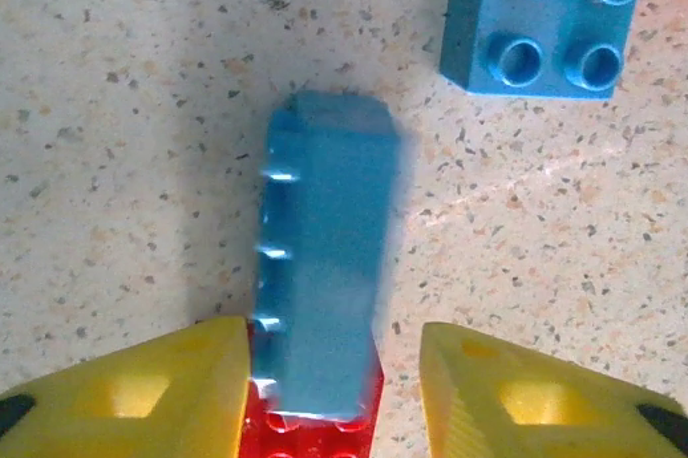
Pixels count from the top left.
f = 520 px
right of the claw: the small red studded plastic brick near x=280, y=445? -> No
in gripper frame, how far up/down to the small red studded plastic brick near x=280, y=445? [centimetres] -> 4.9 down
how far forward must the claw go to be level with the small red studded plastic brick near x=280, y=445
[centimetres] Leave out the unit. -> 1.4
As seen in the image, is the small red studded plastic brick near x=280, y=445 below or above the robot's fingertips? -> Below
